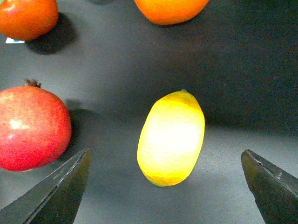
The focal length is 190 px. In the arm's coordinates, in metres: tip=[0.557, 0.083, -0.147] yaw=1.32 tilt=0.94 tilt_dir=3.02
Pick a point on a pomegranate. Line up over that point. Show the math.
Pomegranate: pixel (30, 128)
Going straight down, the gripper lands at: (167, 165)
Error right in the picture ≈ -0.109 m
Error up in the picture ≈ 0.027 m
Picture right, in the arm's axes = (cos(yaw), sin(yaw)) = (cos(1.32), sin(1.32)) = (0.248, 0.969)
Picture up, in the arm's axes = (-sin(yaw), cos(yaw)) = (-0.969, 0.248)
Move = error right × picture right + error up × picture up = -0.109 × (0.248, 0.969) + 0.027 × (-0.969, 0.248) = (-0.053, -0.099) m
New position = tip + move = (0.557, 0.083) + (-0.053, -0.099) = (0.504, -0.016) m
Length of the move = √((-0.053)² + (-0.099)²) = 0.112 m
Lined up to begin with (within 0.02 m)? 0.112 ≥ 0.02, so no
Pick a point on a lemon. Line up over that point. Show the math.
Lemon: pixel (171, 138)
Going straight down, the gripper lands at: (167, 165)
Error right in the picture ≈ 0.003 m
Error up in the picture ≈ 0.018 m
Picture right, in the arm's axes = (cos(yaw), sin(yaw)) = (cos(1.32), sin(1.32)) = (0.248, 0.969)
Picture up, in the arm's axes = (-sin(yaw), cos(yaw)) = (-0.969, 0.248)
Move = error right × picture right + error up × picture up = 0.003 × (0.248, 0.969) + 0.018 × (-0.969, 0.248) = (-0.017, 0.007) m
New position = tip + move = (0.557, 0.083) + (-0.017, 0.007) = (0.540, 0.090) m
Length of the move = √((-0.017)² + 0.007²) = 0.018 m
Lined up to begin with (within 0.02 m)? 0.018 < 0.02, so yes
